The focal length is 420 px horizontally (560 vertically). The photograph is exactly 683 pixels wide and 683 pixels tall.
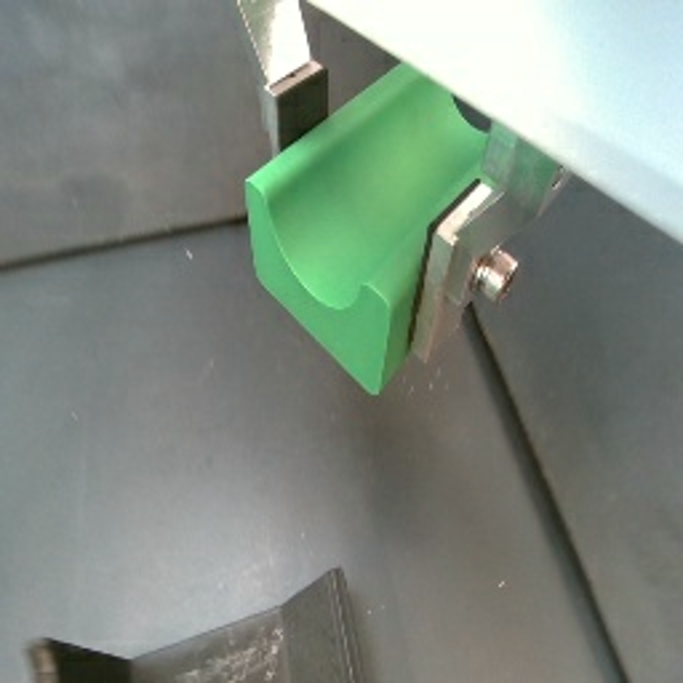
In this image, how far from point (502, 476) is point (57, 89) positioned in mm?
336

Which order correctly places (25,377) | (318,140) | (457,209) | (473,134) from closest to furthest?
(457,209)
(318,140)
(473,134)
(25,377)

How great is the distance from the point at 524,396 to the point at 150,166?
0.890 feet

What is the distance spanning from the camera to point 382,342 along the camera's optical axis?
12.1cm

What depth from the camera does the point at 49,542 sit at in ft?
0.71

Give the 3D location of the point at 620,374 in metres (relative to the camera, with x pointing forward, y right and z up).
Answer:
(0.209, 0.145, -0.012)

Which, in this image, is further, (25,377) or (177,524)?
(25,377)

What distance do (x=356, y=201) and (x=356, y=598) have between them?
0.14 meters

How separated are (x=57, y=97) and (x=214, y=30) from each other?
11.0 centimetres

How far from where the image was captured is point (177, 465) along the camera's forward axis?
237 millimetres

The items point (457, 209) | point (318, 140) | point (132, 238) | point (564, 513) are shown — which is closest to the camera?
point (457, 209)

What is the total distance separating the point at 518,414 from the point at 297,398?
130mm

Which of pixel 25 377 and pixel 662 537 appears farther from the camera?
pixel 25 377

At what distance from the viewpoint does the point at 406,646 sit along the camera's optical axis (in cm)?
19.9

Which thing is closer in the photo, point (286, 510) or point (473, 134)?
point (473, 134)

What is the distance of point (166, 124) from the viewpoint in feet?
0.95

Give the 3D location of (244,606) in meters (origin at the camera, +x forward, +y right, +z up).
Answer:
(0.206, -0.044, -0.098)

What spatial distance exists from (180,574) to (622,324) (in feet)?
0.81

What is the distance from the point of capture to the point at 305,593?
188mm

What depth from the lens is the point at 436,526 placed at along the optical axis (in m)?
0.22

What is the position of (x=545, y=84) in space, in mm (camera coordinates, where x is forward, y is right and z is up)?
(63, 32, 30)

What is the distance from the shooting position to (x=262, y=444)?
24.2cm

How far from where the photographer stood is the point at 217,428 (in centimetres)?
24.6
